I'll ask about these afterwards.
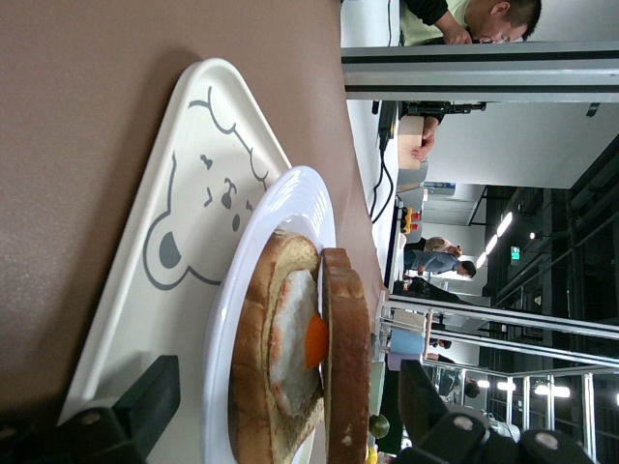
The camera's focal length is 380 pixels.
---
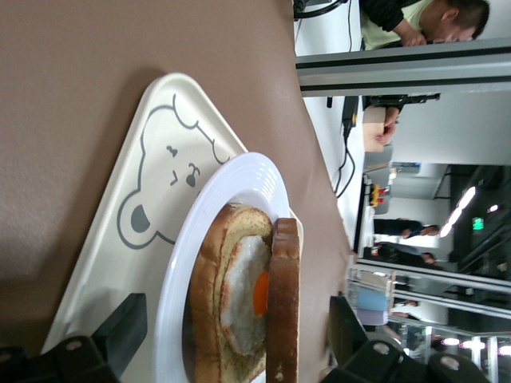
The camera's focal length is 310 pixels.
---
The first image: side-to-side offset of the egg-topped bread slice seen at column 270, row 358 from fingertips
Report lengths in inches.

left by 0.5 in

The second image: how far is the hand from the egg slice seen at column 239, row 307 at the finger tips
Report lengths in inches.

2.1 in

